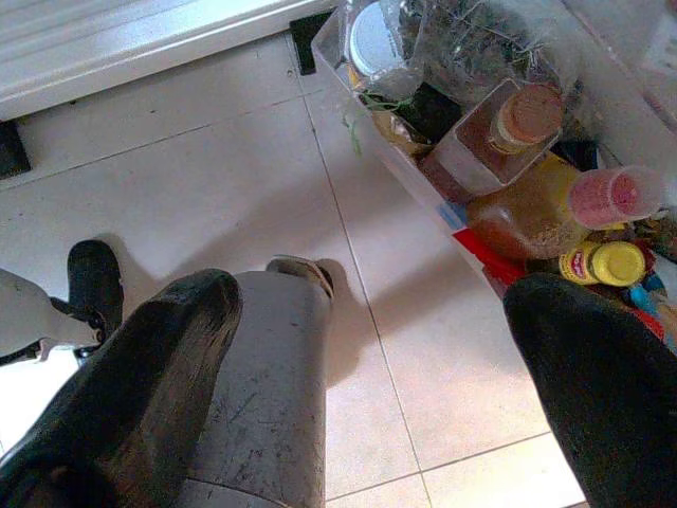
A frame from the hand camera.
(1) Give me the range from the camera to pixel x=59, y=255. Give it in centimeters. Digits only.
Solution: 63.6
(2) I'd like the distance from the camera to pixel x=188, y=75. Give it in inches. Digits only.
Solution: 24.5
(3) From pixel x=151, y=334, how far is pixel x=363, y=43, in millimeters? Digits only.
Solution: 346
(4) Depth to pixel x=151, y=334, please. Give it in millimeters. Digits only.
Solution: 69
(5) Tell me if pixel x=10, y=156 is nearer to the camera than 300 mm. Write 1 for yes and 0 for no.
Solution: 0
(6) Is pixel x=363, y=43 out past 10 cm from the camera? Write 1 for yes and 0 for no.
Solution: 1
